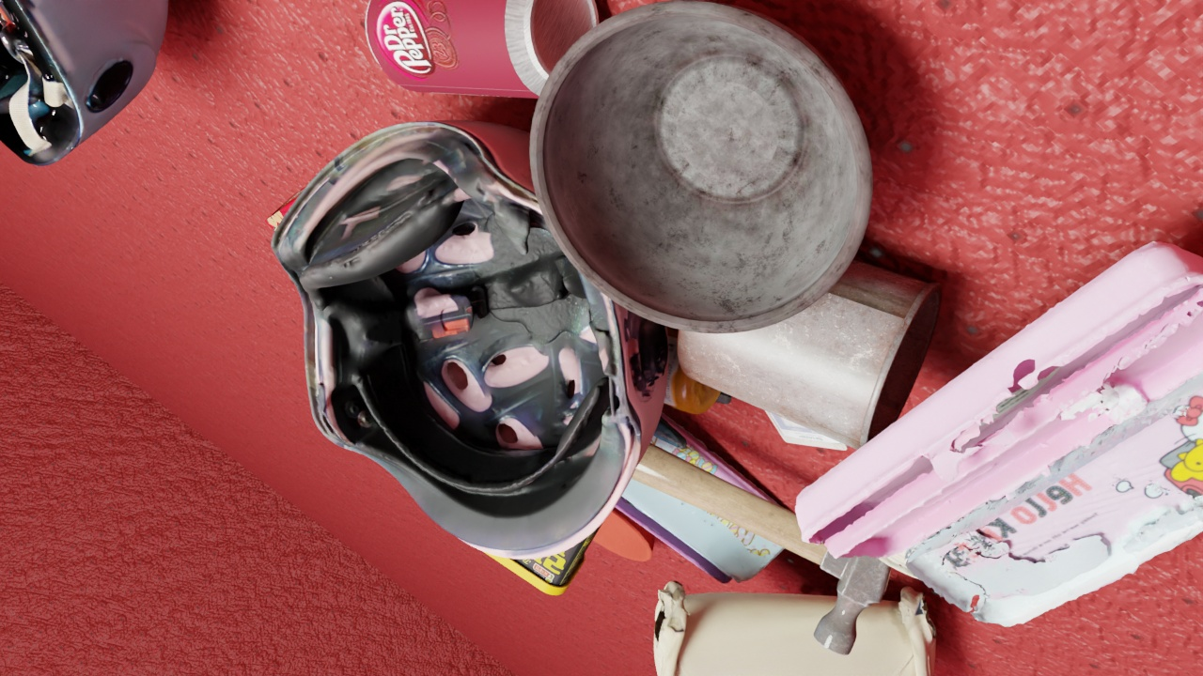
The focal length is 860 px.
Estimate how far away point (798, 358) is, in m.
0.40
